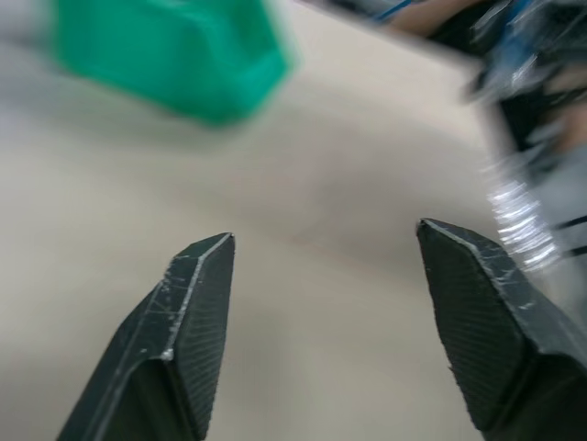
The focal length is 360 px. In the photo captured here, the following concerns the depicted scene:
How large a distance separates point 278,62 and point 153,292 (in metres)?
0.285

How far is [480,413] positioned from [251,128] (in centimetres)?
23.7

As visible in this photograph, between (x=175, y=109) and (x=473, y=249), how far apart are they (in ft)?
0.775

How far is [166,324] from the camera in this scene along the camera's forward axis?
61mm

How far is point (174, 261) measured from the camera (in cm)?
7.5

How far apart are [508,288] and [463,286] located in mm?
11

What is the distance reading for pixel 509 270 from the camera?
68mm

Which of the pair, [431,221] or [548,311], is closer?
[548,311]

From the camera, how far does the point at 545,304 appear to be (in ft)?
0.201

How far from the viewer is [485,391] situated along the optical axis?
67 mm

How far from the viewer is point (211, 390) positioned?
0.247 feet

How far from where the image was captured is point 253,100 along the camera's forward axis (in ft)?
0.902

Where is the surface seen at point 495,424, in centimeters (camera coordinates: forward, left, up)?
(6.6, -3.7, -3.7)

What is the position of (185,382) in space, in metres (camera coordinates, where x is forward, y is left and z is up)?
(0.061, 0.018, -0.027)

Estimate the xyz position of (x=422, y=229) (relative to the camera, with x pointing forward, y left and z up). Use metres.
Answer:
(0.097, -0.035, -0.002)

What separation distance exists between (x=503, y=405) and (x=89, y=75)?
30.0cm

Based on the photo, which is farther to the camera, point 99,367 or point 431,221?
point 431,221

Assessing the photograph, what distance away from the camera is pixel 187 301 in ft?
0.212

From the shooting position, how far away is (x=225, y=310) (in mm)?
90
